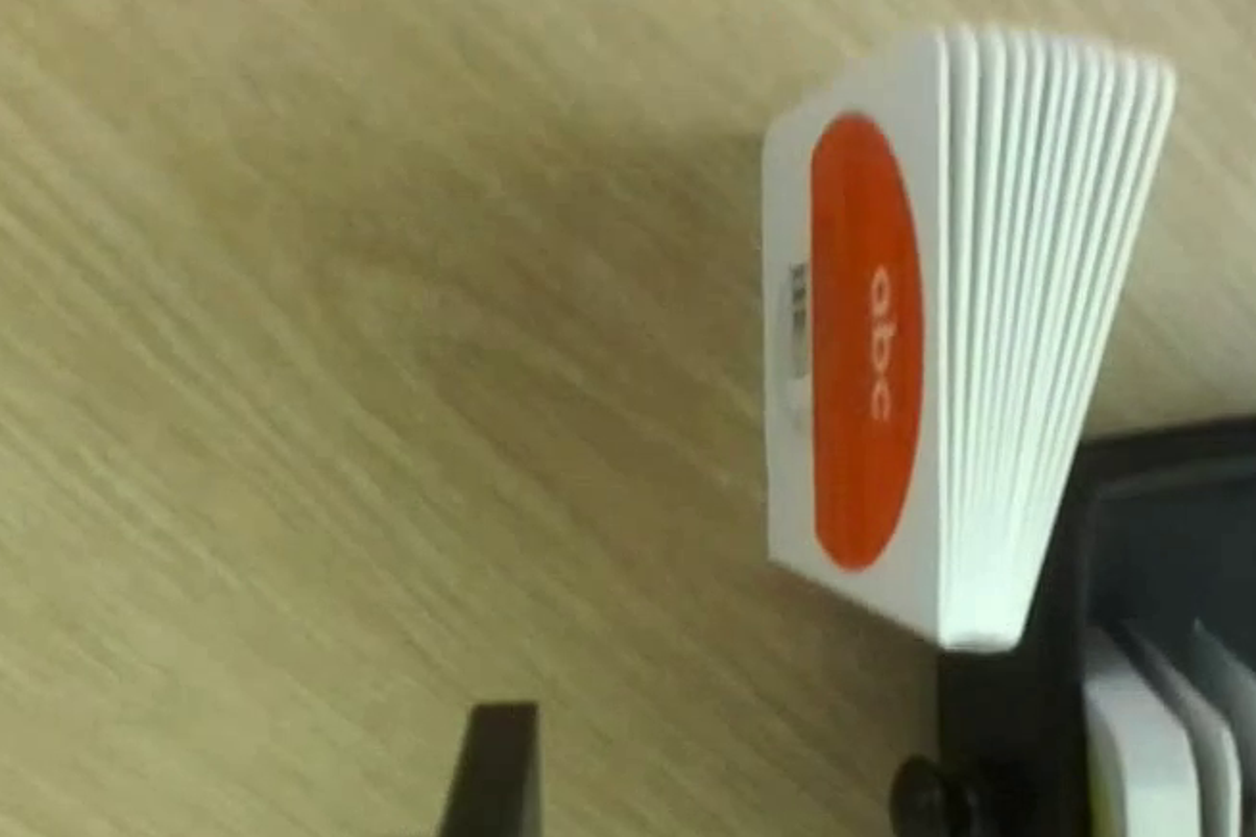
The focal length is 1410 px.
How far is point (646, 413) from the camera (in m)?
0.301
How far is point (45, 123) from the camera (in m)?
0.270
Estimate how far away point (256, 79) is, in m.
0.276
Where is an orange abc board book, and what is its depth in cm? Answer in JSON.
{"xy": [953, 173], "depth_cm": 20.8}
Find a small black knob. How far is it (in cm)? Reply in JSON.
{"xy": [938, 807], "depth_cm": 30.3}
